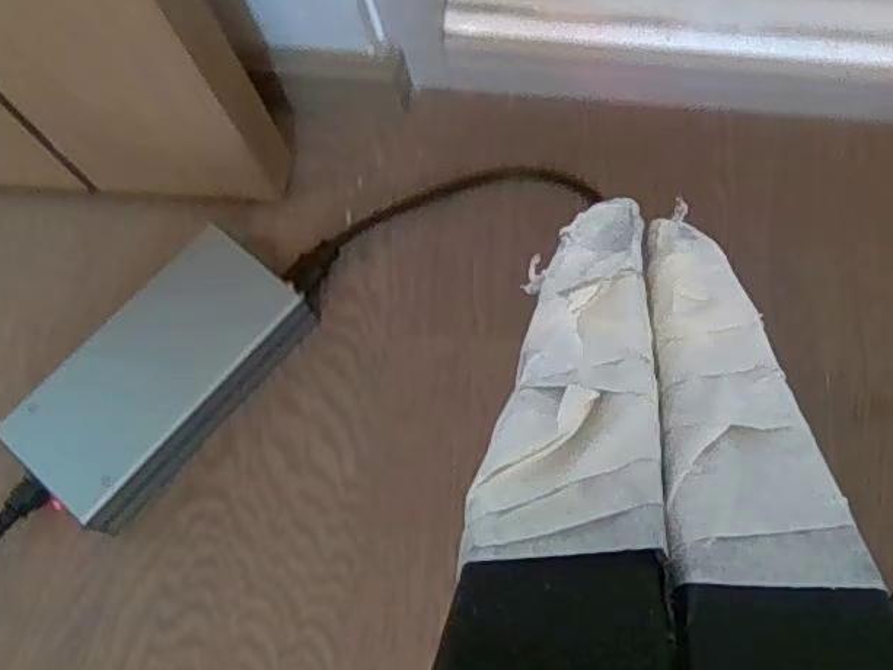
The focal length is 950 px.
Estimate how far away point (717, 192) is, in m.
0.772
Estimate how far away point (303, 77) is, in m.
0.768
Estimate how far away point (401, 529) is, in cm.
67.7
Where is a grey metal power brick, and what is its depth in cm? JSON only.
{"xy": [158, 376], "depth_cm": 66.6}
